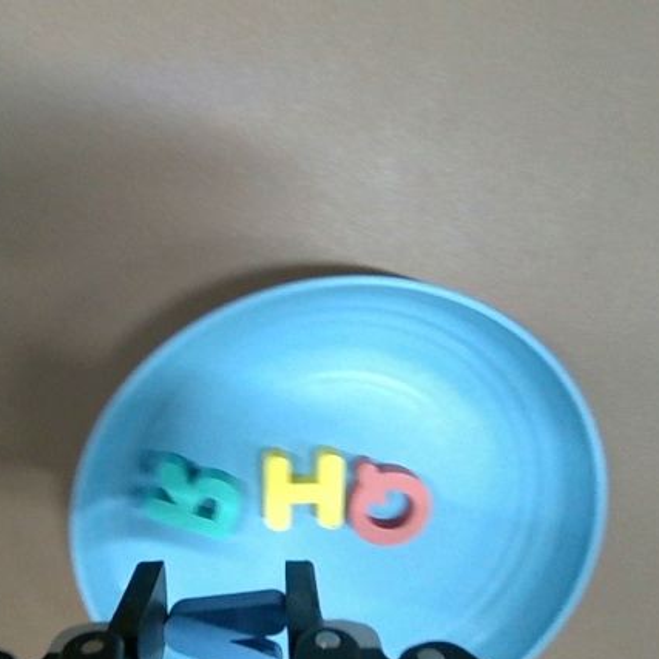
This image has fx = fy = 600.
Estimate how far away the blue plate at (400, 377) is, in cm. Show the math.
Real size ≈ 18.6 cm
Opposite edges: (96, 428), (605, 497)
Size in pixels = sqrt((605 - 96)^2 + (497 - 428)^2) = 514 px
Distance = focal length * real size / size in pixels = 600 * 18.6 / 514 = 21.7 cm
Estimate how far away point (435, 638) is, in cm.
25.6
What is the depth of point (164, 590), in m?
0.156
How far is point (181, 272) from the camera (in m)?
0.212
